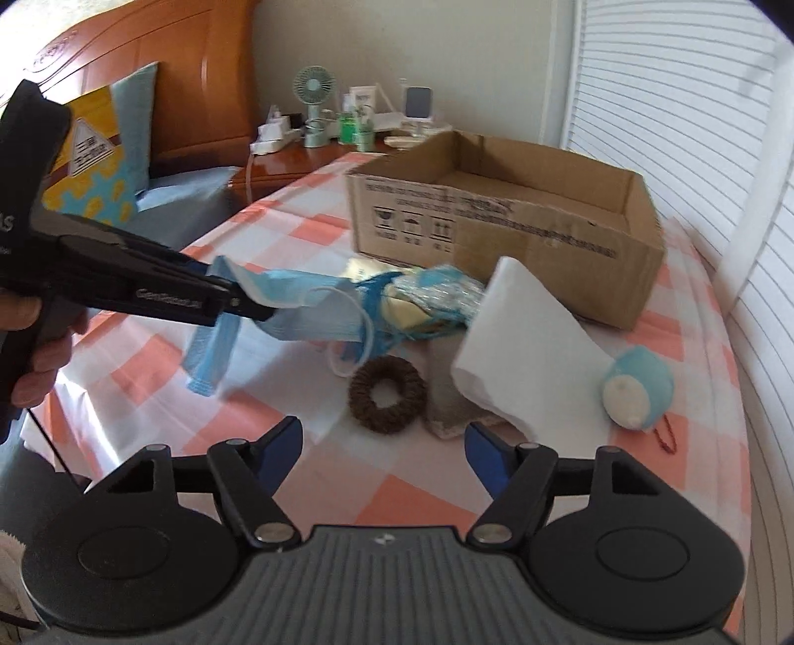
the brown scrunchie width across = 2 inches
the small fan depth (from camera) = 28 inches
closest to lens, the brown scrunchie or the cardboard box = The brown scrunchie
